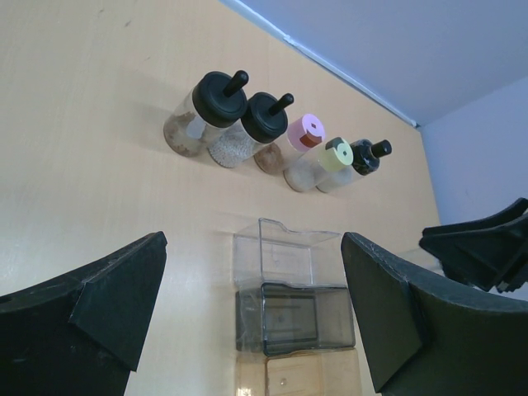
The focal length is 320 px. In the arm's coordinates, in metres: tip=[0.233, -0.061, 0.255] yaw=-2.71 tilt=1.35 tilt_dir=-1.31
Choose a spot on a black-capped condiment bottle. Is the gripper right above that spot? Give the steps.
Black-capped condiment bottle: pixel (215, 103)
Spot straight below the gripper: (114, 293)
Gap right in the image ≈ 0.046 m
Gap up in the image ≈ 0.196 m
Image right, in the arm's axes = (cos(yaw), sin(yaw)) = (cos(-2.71), sin(-2.71)) = (-0.908, -0.418)
Image up, in the arm's axes = (-sin(yaw), cos(yaw)) = (0.418, -0.908)
Move = gap right × image right + gap up × image up = 0.046 × (-0.908, -0.418) + 0.196 × (0.418, -0.908) = (0.040, -0.197) m
Goal = tip + move = (0.233, -0.061) + (0.040, -0.197) = (0.273, -0.258) m
Length of the move = √(0.040² + (-0.197)²) = 0.201 m
Lined up (within 0.02 m)? 0.201 ≥ 0.02, so no
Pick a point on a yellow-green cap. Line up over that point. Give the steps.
Yellow-green cap: pixel (336, 156)
Spot straight below the gripper: (114, 293)
Gap right in the image ≈ 0.249 m
Gap up in the image ≈ 0.204 m
Image right, in the arm's axes = (cos(yaw), sin(yaw)) = (cos(-2.71), sin(-2.71)) = (-0.908, -0.418)
Image up, in the arm's axes = (-sin(yaw), cos(yaw)) = (0.418, -0.908)
Move = gap right × image right + gap up × image up = 0.249 × (-0.908, -0.418) + 0.204 × (0.418, -0.908) = (-0.141, -0.289) m
Goal = tip + move = (0.233, -0.061) + (-0.141, -0.289) = (0.092, -0.350) m
Length of the move = √((-0.141)² + (-0.289)²) = 0.322 m
Lined up before the move (within 0.02 m)? 0.322 ≥ 0.02, so no
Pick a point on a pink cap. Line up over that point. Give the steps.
Pink cap: pixel (305, 132)
Spot straight below the gripper: (114, 293)
Gap right in the image ≈ 0.187 m
Gap up in the image ≈ 0.219 m
Image right, in the arm's axes = (cos(yaw), sin(yaw)) = (cos(-2.71), sin(-2.71)) = (-0.908, -0.418)
Image up, in the arm's axes = (-sin(yaw), cos(yaw)) = (0.418, -0.908)
Move = gap right × image right + gap up × image up = 0.187 × (-0.908, -0.418) + 0.219 × (0.418, -0.908) = (-0.078, -0.277) m
Goal = tip + move = (0.233, -0.061) + (-0.078, -0.277) = (0.155, -0.338) m
Length of the move = √((-0.078)² + (-0.277)²) = 0.288 m
Lined up before the move (within 0.02 m)? 0.288 ≥ 0.02, so no
